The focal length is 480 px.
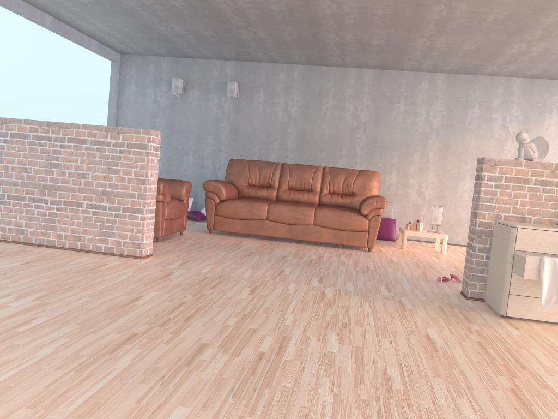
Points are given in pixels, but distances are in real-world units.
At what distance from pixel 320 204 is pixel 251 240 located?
114 centimetres

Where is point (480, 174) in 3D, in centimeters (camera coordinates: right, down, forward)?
(149, -26, 359)

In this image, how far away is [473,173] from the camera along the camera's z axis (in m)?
7.01

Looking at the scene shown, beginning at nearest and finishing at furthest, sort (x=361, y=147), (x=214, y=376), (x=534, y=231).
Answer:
1. (x=214, y=376)
2. (x=534, y=231)
3. (x=361, y=147)

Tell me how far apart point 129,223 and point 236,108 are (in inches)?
155

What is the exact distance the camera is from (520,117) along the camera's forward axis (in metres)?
6.87

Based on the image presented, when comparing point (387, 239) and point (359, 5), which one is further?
point (387, 239)

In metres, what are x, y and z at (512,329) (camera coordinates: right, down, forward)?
(1.40, 0.72, 2.90)

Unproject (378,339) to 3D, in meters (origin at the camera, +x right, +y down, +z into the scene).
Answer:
(0.51, 0.67, 2.48)

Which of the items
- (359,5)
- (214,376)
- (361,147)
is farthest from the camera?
(361,147)

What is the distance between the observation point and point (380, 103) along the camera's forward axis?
23.5 feet

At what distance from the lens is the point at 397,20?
16.2 feet

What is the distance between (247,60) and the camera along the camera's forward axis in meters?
7.32

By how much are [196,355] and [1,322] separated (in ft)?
3.09

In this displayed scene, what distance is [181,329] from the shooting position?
2.35 m

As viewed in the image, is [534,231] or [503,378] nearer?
[503,378]

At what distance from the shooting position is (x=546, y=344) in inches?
105

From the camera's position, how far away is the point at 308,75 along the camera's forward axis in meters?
7.29

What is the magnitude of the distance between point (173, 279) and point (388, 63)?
4.76 metres

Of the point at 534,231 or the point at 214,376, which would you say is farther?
the point at 534,231

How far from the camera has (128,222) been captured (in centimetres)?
397

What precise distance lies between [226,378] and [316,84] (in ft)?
19.8

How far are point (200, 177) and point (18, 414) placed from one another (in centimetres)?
629
